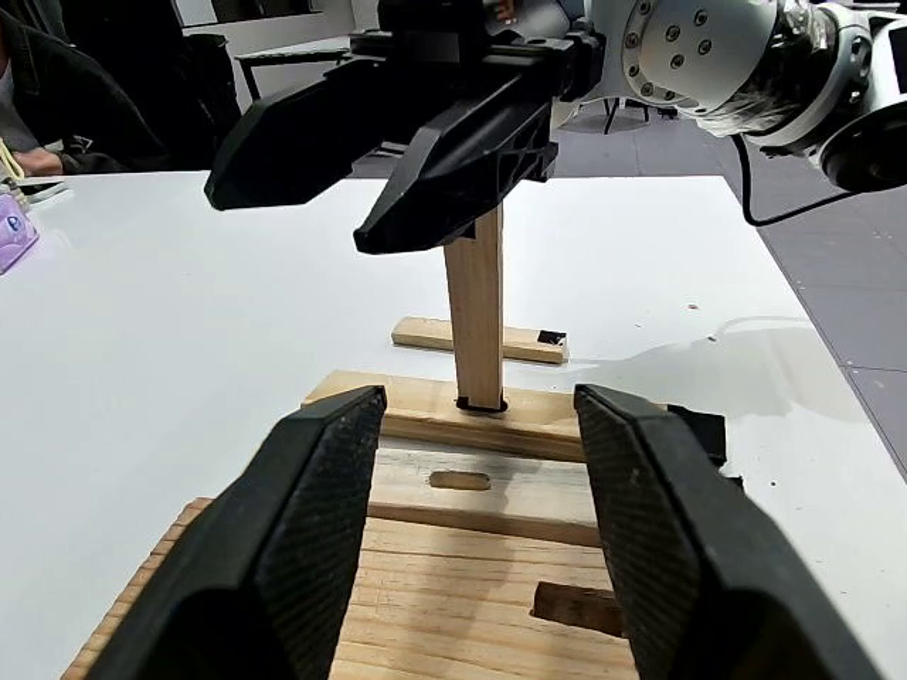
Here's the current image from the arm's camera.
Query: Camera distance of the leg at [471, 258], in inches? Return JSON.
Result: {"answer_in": 7.4}
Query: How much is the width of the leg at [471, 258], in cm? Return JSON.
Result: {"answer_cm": 2.4}
